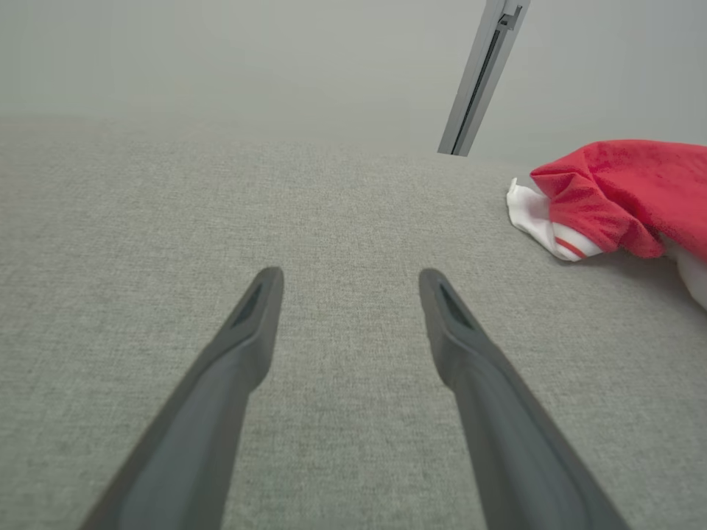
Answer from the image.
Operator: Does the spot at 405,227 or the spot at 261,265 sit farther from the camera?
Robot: That's the spot at 405,227.
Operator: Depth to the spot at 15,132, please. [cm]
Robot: About 28.7 cm.
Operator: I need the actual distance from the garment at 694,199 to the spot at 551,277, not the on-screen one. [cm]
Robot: Approximately 10.1 cm.
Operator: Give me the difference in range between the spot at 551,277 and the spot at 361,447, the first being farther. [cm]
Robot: It's 8.9 cm deeper.
